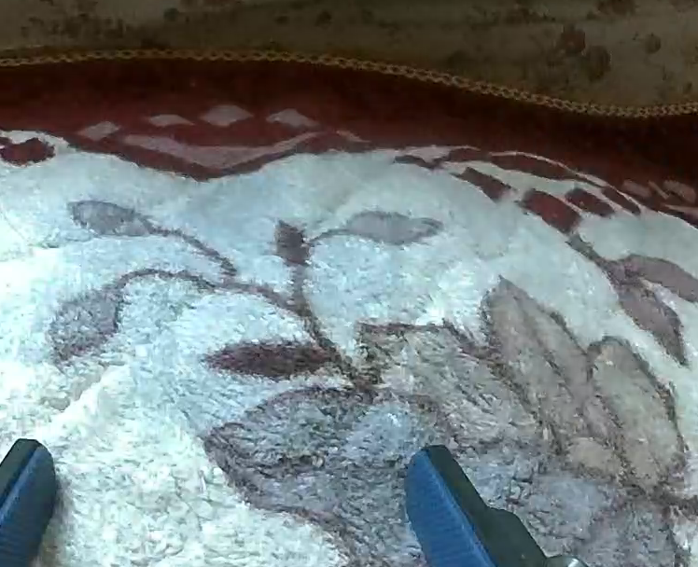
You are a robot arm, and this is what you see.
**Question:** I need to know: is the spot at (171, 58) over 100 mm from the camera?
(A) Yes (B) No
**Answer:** (A) Yes

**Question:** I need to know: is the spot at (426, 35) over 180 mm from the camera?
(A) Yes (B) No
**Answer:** (A) Yes

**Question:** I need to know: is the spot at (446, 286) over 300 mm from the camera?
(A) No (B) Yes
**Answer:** (A) No

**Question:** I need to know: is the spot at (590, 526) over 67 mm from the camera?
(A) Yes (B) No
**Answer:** (A) Yes

